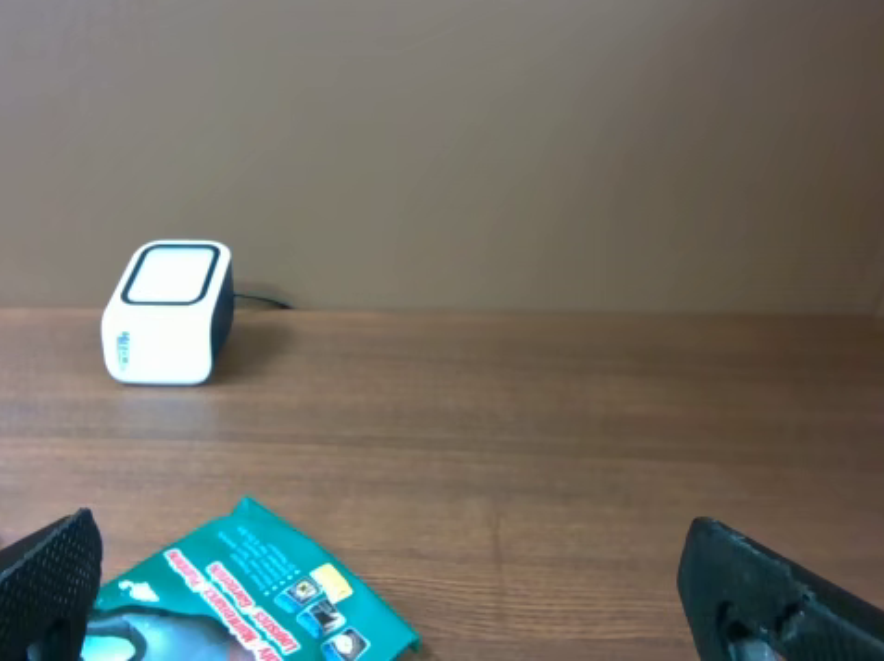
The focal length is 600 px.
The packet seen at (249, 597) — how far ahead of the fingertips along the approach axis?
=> 13 centimeters.
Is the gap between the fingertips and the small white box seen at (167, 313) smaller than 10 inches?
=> No.
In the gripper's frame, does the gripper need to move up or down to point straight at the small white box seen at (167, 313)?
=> Down.
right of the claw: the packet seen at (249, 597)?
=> No.
